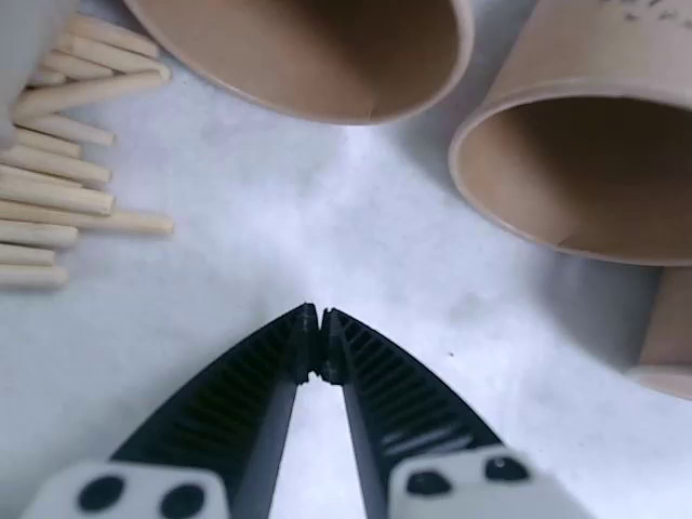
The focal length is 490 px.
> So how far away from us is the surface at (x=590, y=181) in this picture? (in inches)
6 in
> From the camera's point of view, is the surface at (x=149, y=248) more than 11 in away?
No
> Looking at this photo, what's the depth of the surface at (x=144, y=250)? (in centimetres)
13 cm
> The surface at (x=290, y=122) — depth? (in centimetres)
14 cm
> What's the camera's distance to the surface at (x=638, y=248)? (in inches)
5 in
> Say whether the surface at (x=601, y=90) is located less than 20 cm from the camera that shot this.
Yes
